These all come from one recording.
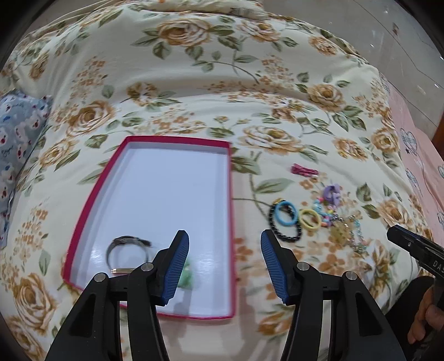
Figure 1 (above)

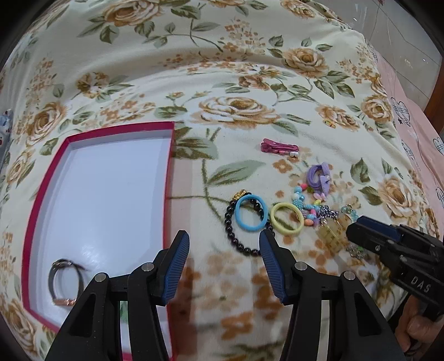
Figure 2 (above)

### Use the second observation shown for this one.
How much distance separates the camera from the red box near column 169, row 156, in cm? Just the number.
19.1

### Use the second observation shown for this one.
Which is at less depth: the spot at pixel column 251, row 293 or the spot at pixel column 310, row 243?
spot at pixel column 251, row 293

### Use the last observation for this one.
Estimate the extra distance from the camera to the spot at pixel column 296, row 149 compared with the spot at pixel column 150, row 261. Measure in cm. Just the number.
9.3

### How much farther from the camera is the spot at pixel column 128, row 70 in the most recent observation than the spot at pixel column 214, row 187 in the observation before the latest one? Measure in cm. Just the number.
4.7

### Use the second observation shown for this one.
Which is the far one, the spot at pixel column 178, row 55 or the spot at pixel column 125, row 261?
spot at pixel column 178, row 55

